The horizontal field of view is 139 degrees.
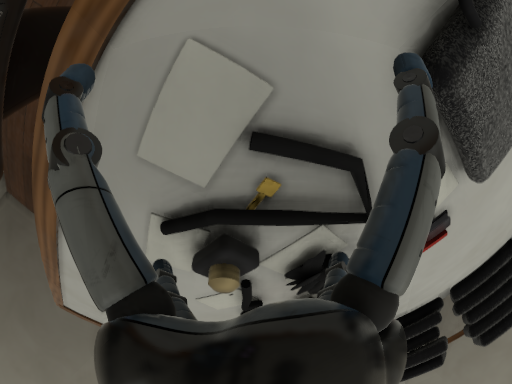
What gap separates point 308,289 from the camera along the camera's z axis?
11.97 inches

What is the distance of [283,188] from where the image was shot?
203mm

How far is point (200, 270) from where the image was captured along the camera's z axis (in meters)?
0.231

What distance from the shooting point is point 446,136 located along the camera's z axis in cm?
16.5

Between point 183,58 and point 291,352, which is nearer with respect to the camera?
point 291,352

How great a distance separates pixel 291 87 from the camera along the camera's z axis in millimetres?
141

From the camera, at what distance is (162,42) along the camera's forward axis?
0.112 meters

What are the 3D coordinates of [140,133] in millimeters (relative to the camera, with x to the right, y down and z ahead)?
(-98, -50, 156)

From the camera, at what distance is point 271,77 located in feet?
0.446

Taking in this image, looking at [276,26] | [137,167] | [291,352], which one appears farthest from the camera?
[137,167]

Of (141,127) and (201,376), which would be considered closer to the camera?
(201,376)

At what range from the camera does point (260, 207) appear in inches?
8.60

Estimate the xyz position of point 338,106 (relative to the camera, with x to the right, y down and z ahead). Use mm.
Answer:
(66, -68, 151)

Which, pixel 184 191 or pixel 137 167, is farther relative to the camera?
pixel 184 191

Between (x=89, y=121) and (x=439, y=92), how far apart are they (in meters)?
0.293

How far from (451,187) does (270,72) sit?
294 millimetres

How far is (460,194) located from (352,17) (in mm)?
318

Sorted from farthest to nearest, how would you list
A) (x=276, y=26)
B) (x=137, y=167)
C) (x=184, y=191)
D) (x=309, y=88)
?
(x=184, y=191) → (x=137, y=167) → (x=309, y=88) → (x=276, y=26)

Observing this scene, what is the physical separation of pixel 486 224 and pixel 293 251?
57.0 centimetres

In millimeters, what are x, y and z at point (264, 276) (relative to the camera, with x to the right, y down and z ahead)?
(14, 135, 319)

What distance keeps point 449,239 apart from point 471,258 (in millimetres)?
429

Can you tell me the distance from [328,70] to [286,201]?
13.1cm

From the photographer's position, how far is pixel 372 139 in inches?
6.71
